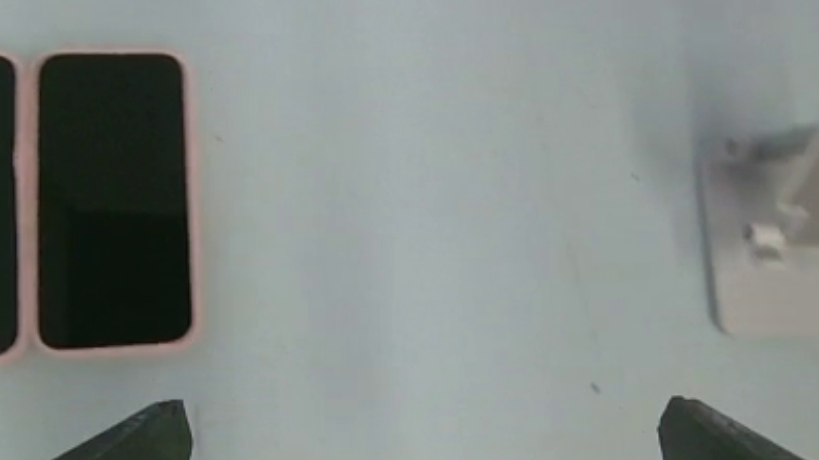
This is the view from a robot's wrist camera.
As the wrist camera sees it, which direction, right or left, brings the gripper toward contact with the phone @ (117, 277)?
Left.

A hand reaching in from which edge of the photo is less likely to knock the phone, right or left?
Right.

